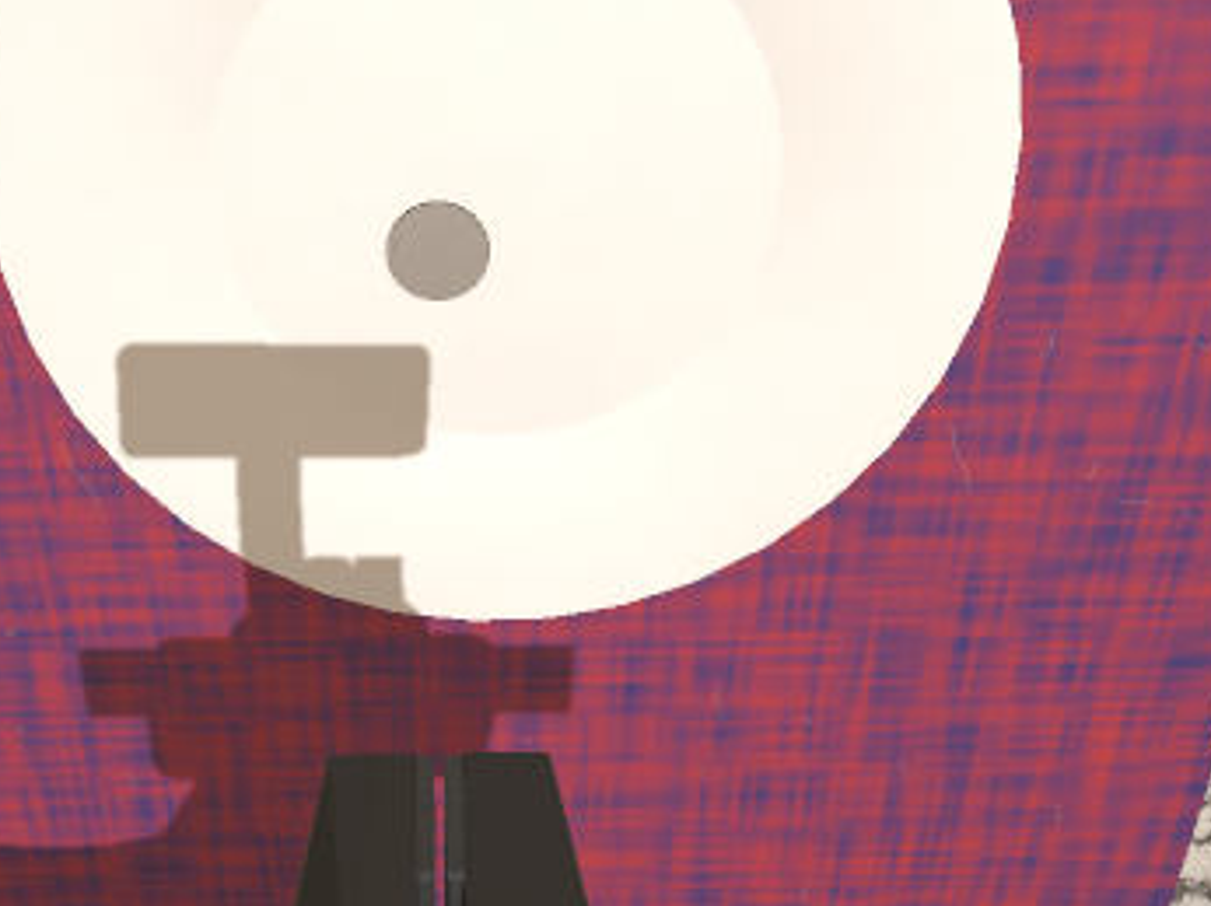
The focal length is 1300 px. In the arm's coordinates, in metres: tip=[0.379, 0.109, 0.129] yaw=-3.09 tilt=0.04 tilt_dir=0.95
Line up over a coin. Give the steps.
Coin: pixel (439, 250)
Going straight down, the gripper lands at: (450, 235)
Gap right in the image ≈ -0.002 m
Gap up in the image ≈ -0.004 m
Image right, in the arm's axes = (cos(yaw), sin(yaw)) = (cos(-3.09), sin(-3.09)) = (-0.999, -0.052)
Image up, in the arm's axes = (-sin(yaw), cos(yaw)) = (0.052, -0.999)
Move = gap right · image right + gap up · image up = -0.002 · (-0.999, -0.052) + (-0.004) · (0.052, -0.999) = (0.002, 0.004) m
New position = tip + move = (0.379, 0.109) + (0.002, 0.004) = (0.381, 0.113) m
Distance to move = √(0.002² + 0.004²) = 0.004 m
Lined up already (within 0.02 m)? 0.004 < 0.02, so yes
